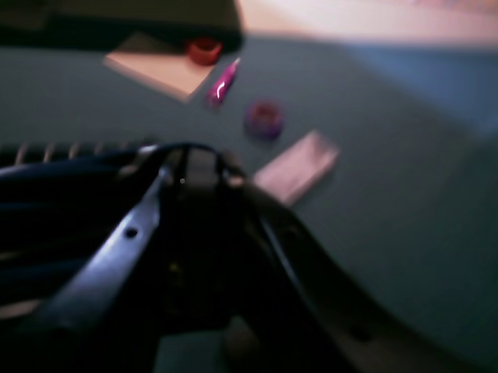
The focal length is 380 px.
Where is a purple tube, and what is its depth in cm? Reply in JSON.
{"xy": [216, 94], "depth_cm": 49.9}
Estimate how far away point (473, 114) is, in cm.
56.2
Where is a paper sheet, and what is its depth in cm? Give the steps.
Pixel: (157, 64)
Edge pixels: (119, 46), (200, 84)
Apparent size = sqrt((200 - 119)^2 + (84 - 46)^2) = 89 px
Real size: about 12.8 cm
Distance = focal length * real size / apparent size = 380 * 12.8 / 89 = 54.7 cm
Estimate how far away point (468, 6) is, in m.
0.75
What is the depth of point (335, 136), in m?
0.49
